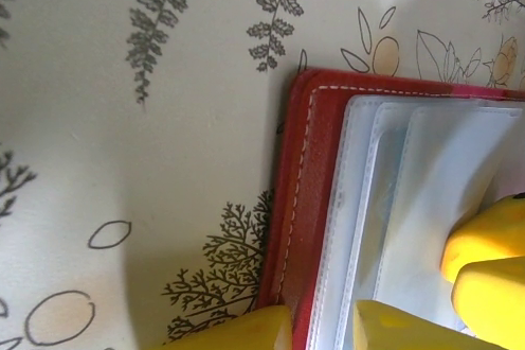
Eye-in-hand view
For the fingers to point straight at the dark-red cover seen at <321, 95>, how much horizontal and vertical travel is needed in meters? Return JSON. Count left and up as positive.
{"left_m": 0.000, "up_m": 0.050}
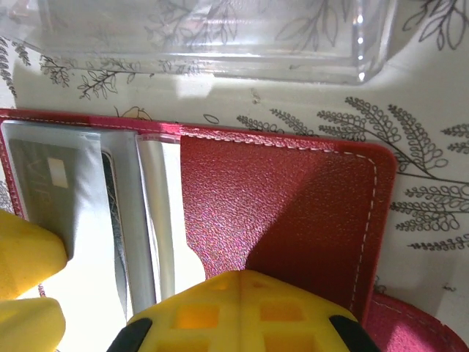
For the fingers to point straight at the red cover seen at <287, 208>, how much horizontal and vertical travel is needed in meters? Return JSON. Positive means left and up.
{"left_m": -0.013, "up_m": 0.029}
